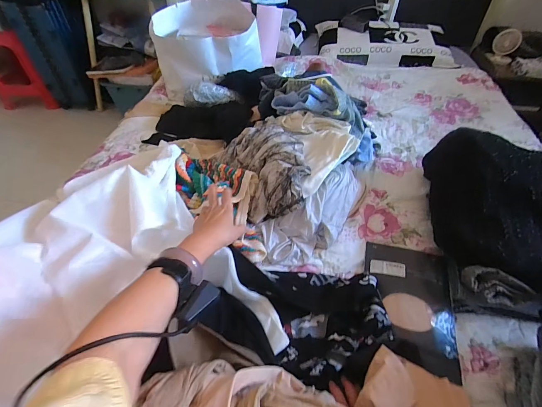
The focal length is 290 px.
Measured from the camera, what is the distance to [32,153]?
1782 mm

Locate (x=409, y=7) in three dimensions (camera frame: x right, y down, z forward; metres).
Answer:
(0.746, -1.057, 1.582)

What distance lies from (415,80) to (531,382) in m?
1.12

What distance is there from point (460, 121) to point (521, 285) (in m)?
0.75

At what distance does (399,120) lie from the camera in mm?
1048

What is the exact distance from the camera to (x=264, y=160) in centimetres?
68.9

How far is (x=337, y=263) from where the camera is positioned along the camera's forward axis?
0.64 m

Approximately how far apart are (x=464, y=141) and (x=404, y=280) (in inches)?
13.90

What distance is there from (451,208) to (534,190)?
0.499 feet

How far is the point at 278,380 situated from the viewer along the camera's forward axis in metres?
0.44

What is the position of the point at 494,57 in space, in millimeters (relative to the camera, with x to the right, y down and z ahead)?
(1155, -753, 1514)

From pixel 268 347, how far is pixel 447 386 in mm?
290

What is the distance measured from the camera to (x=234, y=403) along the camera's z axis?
37.8cm

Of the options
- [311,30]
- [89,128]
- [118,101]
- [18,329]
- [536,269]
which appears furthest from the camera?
[89,128]

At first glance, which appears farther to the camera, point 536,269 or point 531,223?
point 531,223

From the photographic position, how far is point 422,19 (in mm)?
1580

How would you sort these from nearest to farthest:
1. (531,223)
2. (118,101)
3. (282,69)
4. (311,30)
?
1. (531,223)
2. (282,69)
3. (311,30)
4. (118,101)

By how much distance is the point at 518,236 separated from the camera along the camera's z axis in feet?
1.82

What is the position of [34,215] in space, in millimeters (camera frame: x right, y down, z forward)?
(-436, 22, 541)

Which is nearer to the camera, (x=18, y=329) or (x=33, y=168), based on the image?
(x=18, y=329)

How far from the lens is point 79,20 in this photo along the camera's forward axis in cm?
154.8

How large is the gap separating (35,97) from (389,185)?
6.770 feet
